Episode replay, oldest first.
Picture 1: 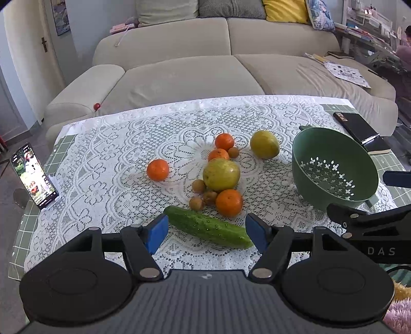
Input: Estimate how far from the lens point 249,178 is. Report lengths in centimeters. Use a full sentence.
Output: Point 249,178 is at a depth of 38.8 centimetres.
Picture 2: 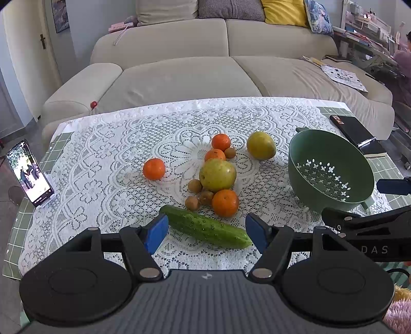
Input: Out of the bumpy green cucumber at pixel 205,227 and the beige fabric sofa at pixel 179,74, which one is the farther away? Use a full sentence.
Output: Of the bumpy green cucumber at pixel 205,227 and the beige fabric sofa at pixel 179,74, the one sitting further away is the beige fabric sofa.
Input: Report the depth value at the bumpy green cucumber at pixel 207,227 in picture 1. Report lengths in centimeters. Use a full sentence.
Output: The camera sees the bumpy green cucumber at pixel 207,227 in picture 1 at a depth of 28.2 centimetres.
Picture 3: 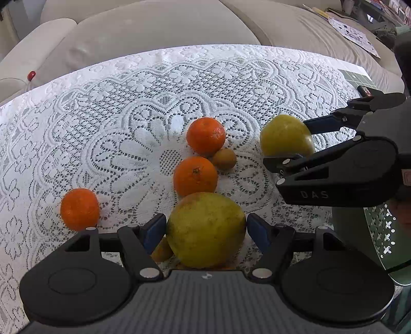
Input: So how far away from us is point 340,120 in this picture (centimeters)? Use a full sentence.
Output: In this image, the depth of point 340,120 is roughly 15.4 centimetres.
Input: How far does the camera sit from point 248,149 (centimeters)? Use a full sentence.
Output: Point 248,149 appears at a camera distance of 23.4 centimetres.
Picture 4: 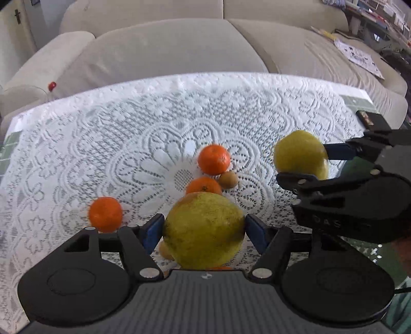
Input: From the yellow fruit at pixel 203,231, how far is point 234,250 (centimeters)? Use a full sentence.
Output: Going straight from the yellow fruit at pixel 203,231 to point 234,250 covers 2.9 centimetres.
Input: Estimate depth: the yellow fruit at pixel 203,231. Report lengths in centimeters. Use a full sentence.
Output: The z-distance from the camera to the yellow fruit at pixel 203,231 is 11.8 centimetres.
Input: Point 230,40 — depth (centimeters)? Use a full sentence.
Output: From the lens, point 230,40 is about 57.3 centimetres away.
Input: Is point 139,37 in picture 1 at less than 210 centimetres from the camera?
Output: yes
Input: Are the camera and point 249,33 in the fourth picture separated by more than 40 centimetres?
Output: yes
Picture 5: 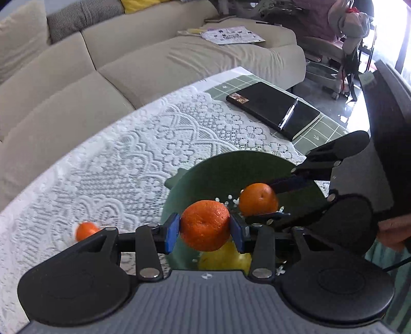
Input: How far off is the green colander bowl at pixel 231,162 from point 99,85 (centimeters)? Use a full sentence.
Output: distance from point 99,85 to the green colander bowl at pixel 231,162 is roughly 72.2 centimetres
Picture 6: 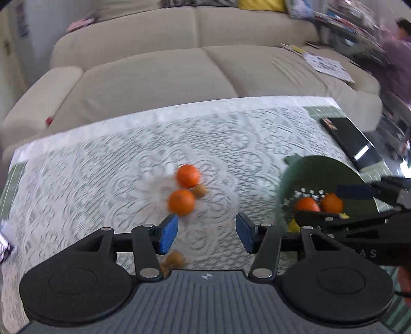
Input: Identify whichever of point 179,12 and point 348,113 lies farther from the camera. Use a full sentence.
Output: Between point 179,12 and point 348,113, the greater distance from the camera belongs to point 179,12.
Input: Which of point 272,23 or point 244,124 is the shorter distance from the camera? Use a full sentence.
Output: Comparing how far point 272,23 and point 244,124 are from the camera, the nearer is point 244,124.
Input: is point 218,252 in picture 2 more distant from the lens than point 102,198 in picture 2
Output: no
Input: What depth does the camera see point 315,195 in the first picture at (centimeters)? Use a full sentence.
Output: The depth of point 315,195 in the first picture is 27.5 centimetres.
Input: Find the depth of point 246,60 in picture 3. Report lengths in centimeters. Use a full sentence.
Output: The distance from the camera to point 246,60 in picture 3 is 33.4 centimetres.
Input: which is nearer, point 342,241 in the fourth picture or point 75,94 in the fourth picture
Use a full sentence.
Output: Between point 75,94 in the fourth picture and point 342,241 in the fourth picture, the nearer to the camera turns out to be point 342,241 in the fourth picture.
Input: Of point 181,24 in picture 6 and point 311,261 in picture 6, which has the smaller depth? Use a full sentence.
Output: When point 181,24 in picture 6 and point 311,261 in picture 6 are compared by distance to the camera, the closer is point 311,261 in picture 6.
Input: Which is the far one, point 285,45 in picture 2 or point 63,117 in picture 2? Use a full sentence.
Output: Looking at point 285,45 in picture 2 and point 63,117 in picture 2, the one further back is point 285,45 in picture 2.
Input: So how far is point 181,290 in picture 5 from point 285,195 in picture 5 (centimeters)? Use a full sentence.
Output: The real-world distance between point 181,290 in picture 5 and point 285,195 in picture 5 is approximately 24.4 centimetres.
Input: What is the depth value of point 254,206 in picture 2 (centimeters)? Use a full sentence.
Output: The camera depth at point 254,206 in picture 2 is 34.6 centimetres.
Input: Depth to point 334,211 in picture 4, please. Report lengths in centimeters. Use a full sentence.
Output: Point 334,211 in picture 4 sits 9.1 centimetres from the camera.
